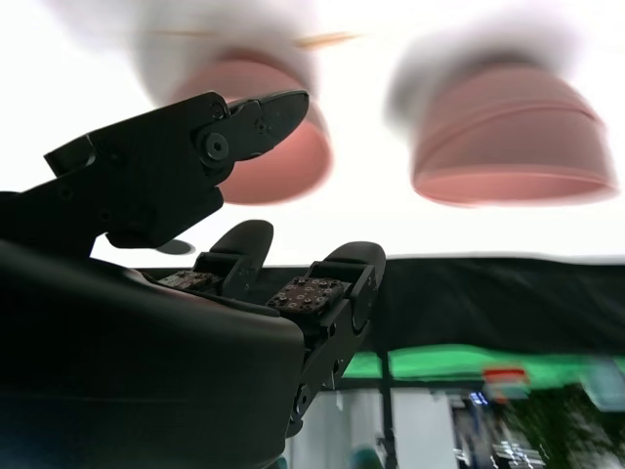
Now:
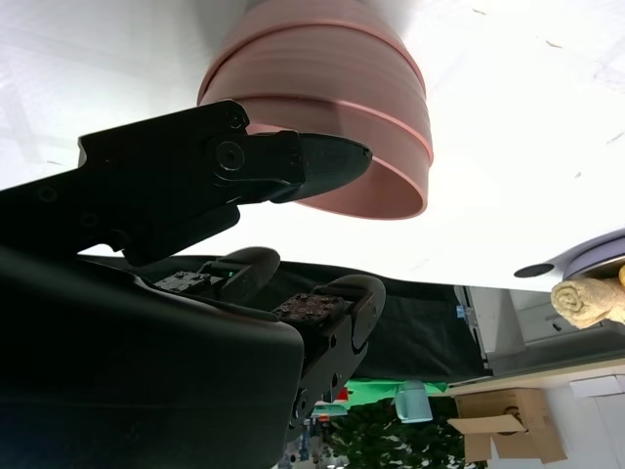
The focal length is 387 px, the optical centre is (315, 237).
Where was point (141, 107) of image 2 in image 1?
[337, 162]
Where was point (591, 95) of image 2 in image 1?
out of view
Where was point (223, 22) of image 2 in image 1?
[400, 94]
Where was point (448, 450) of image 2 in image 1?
out of view
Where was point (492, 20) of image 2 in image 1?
out of view
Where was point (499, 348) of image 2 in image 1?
out of view
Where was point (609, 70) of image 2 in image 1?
out of view
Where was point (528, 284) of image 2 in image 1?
out of view
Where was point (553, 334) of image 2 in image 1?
out of view
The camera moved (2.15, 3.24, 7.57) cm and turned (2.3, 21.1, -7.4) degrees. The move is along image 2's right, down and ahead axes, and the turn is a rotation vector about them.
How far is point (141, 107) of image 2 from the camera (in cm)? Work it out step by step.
In image 1: (337, 162)
Lens distortion: small
Corrected for the turn = (337, 162) rotated by (-2.3, -21.1, 7.4) degrees = (200, 169)
Disparity in y = 169 - 107 = 62 px
Pixels from centre = 169 - 237 = -68 px
Depth = (focal length * move down - pixels from centre * move ahead) / disparity = (387 * 3.24 - (-68) * 7.57) / 62 = (1253.88 - (-514.76)) / 62 = 1768.64 / 62 = 28.5 cm
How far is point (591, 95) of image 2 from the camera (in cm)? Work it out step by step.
In image 1: out of view, so can't triangulate
Depth by eye: about 29.9 cm
